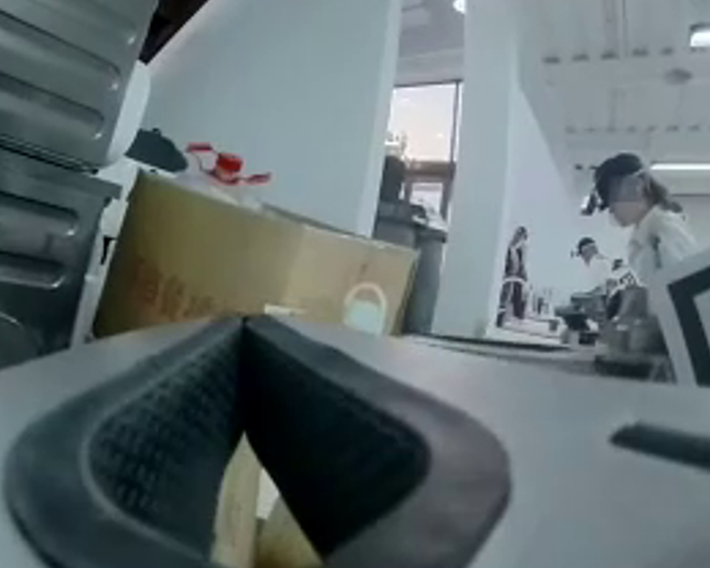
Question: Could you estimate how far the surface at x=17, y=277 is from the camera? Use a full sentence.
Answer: The range from the camera to the surface at x=17, y=277 is 53 cm.

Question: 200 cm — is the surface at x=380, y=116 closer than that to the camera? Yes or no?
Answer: Yes.

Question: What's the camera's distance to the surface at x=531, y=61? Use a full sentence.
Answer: Measured from the camera, the surface at x=531, y=61 is 329 cm away.

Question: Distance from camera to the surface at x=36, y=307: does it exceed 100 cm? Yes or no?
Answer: No.

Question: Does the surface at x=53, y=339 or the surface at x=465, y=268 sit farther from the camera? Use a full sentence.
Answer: Comparing how far the surface at x=53, y=339 and the surface at x=465, y=268 are from the camera, the farther is the surface at x=465, y=268.

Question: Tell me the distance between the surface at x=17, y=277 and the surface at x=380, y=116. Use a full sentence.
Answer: The direct distance between the surface at x=17, y=277 and the surface at x=380, y=116 works out to 113 cm.

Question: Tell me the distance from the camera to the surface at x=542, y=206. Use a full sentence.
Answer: Measured from the camera, the surface at x=542, y=206 is 506 cm away.

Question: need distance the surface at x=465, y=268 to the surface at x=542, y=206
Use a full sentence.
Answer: The straight-line distance between the surface at x=465, y=268 and the surface at x=542, y=206 is 355 cm.

